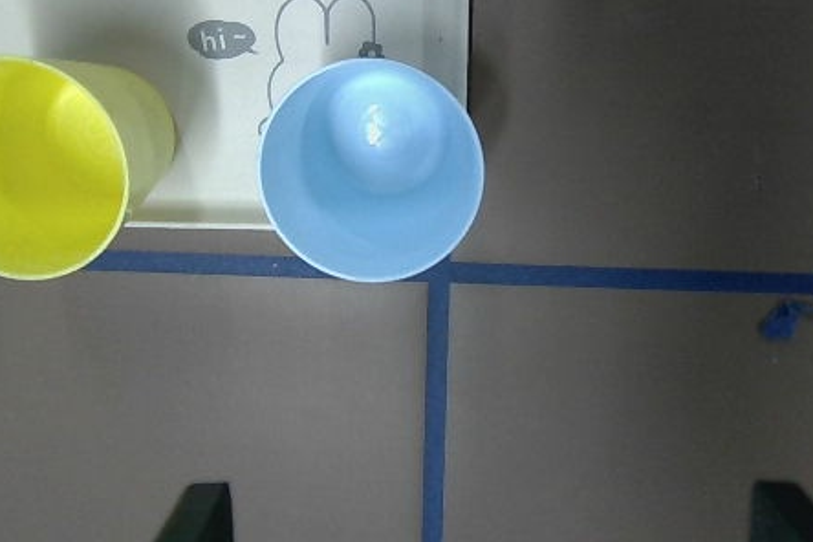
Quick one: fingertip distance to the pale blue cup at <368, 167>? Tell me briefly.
225 mm, roughly.
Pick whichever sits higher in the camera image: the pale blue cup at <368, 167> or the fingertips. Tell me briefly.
In the camera image, the pale blue cup at <368, 167> appears higher than the fingertips.
